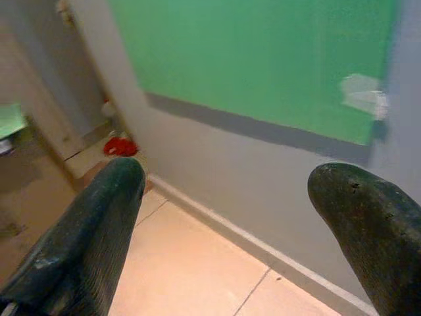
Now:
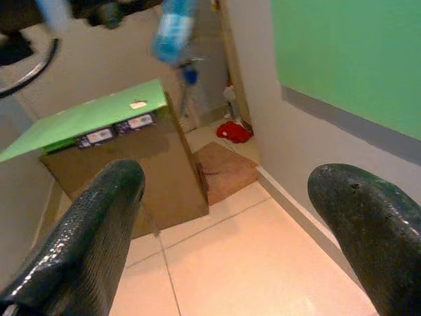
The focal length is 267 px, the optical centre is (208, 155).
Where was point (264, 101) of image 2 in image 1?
[135, 108]
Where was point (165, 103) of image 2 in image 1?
[23, 126]
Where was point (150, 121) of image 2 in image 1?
[7, 149]
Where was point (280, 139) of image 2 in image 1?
[159, 142]
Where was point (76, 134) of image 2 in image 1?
out of view
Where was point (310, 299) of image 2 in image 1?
[216, 281]
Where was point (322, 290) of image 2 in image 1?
[225, 269]
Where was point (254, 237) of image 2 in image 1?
[158, 243]
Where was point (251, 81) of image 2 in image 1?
[119, 91]
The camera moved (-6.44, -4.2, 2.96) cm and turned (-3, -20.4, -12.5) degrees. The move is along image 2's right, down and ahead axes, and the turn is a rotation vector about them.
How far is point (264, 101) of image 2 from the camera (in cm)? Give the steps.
In image 1: (135, 108)
Lens distortion: small
Corrected for the turn = (135, 108) rotated by (3, 20.4, 12.5) degrees = (244, 91)
Parallax in x = 244 - 264 = -20 px
Pixels from centre = 244 - 208 = 36 px
Depth = (focal length × move right - pixels from centre × move ahead) / parallax = (267 × (-6.44) - 36 × 2.96) / (-20) = (-1719.48 - 106.56) / (-20) = -1826.04 / (-20) = 91.3 cm
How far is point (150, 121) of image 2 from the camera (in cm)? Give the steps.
In image 1: (7, 149)
Lens distortion: small
Corrected for the turn = (7, 149) rotated by (3, 20.4, 12.5) degrees = (133, 110)
Parallax in x = 133 - 150 = -17 px
Pixels from centre = 133 - 208 = -75 px
Depth = (focal length × move right - pixels from centre × move ahead) / parallax = (267 × (-6.44) - (-75) × 2.96) / (-17) = (-1719.48 - (-222)) / (-17) = -1497.48 / (-17) = 88.1 cm
